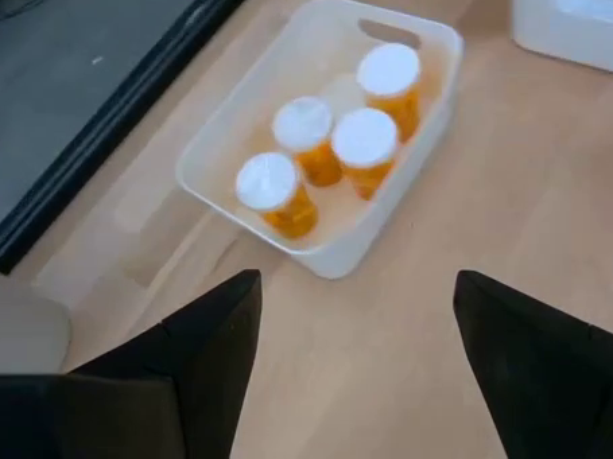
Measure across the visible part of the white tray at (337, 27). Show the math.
True size ≈ 20.8 cm
Edges: (254, 232), (398, 14)
Apparent size = sqrt((398 - 254)^2 + (232 - 14)^2) = 261 px
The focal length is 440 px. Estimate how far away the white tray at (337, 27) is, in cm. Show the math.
Depth = focal length * true size / apparent size = 440 * 20.8 / 261 = 35.1 cm
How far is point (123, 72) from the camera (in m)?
1.911
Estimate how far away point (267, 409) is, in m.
0.316
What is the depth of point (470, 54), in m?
0.397
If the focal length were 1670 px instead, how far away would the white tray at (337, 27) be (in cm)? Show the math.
Depth = focal length * true size / apparent size = 1670 * 20.8 / 261 = 133.1 cm
